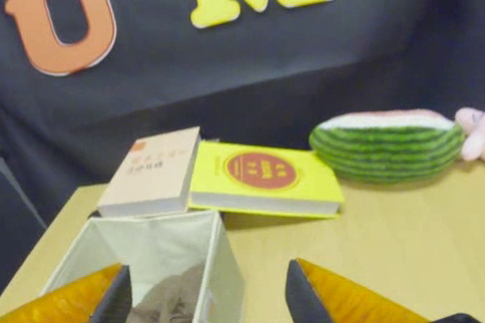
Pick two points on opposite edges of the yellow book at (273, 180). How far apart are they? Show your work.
Real size ≈ 27.0 cm
Endpoints: (192, 173), (339, 187)
Size in the image = √((339 - 192)² + (187 - 173)²) = 148 px
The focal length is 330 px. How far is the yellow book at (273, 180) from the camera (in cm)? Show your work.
Depth = focal length × real size / size in the image = 330 × 27.0 / 148 = 60.2 cm
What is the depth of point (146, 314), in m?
0.39
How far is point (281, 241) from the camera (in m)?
0.53
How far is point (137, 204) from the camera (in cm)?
54.5
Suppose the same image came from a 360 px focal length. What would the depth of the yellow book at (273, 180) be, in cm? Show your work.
Depth = focal length × real size / size in the image = 360 × 27.0 / 148 = 65.7 cm
